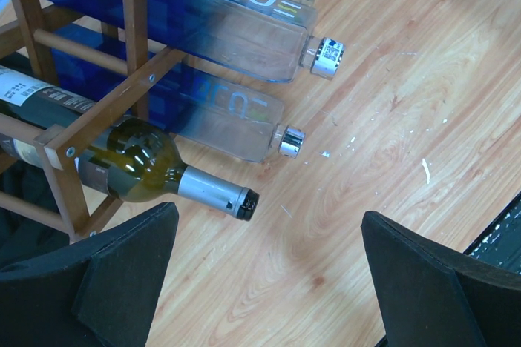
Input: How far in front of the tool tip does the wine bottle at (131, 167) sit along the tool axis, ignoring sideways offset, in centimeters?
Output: Roughly 8.8 cm.
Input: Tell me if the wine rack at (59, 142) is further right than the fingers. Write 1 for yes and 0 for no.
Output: 0
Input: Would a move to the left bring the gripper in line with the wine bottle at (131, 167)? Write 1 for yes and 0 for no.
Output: 1
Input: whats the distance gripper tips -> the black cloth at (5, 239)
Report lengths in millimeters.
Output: Looks like 428 mm.
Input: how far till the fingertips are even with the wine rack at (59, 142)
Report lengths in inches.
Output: About 2.4 in along the axis.
